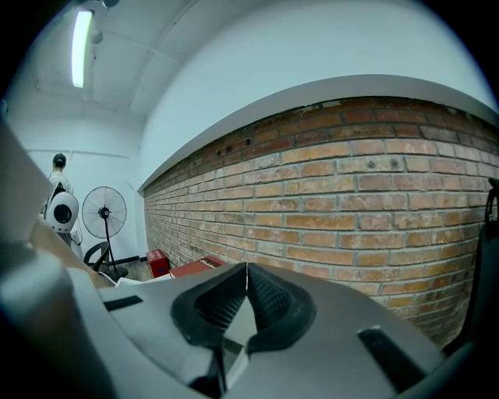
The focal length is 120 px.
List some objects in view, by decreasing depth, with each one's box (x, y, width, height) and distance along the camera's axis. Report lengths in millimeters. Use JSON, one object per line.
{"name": "red box", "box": [146, 249, 23, 29], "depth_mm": 969}
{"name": "red box", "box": [170, 256, 55, 22], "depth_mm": 525}

